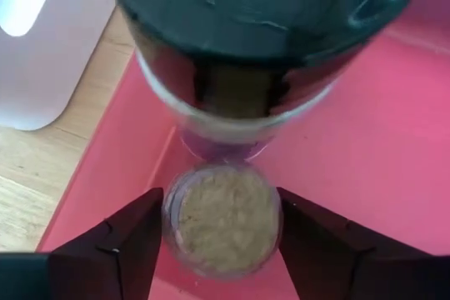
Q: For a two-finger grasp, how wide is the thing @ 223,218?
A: 3.8 centimeters.
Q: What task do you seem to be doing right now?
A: Gripping or placing a small round container
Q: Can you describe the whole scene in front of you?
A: Two dark gripper fingers are on either side of a round, clear-rimmed object with a beige top, over a bright pink surface. Just beyond it is a larger container with a dark green top and a clear lower part. A light wood surface and part of a pale, smooth item show at the left.
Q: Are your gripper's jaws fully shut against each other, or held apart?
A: My gripper's jaws are held apart, with a round, beige-topped object between them.
